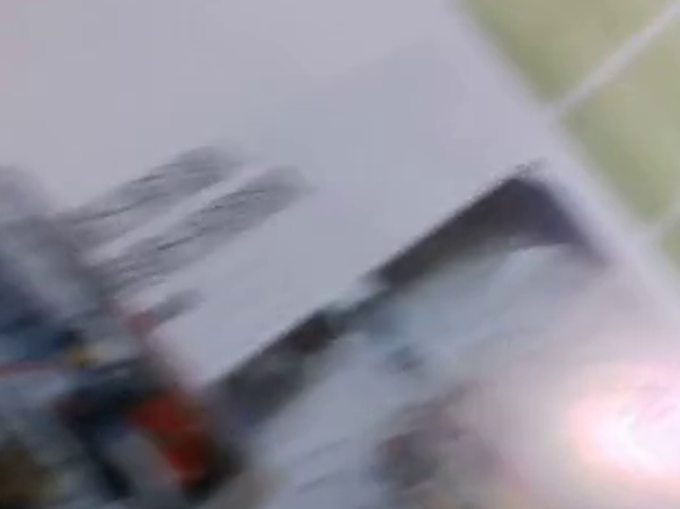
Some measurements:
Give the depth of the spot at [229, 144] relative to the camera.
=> roughly 0.316m
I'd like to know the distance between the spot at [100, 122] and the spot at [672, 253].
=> roughly 0.176m
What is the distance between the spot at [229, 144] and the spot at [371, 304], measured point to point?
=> roughly 0.050m
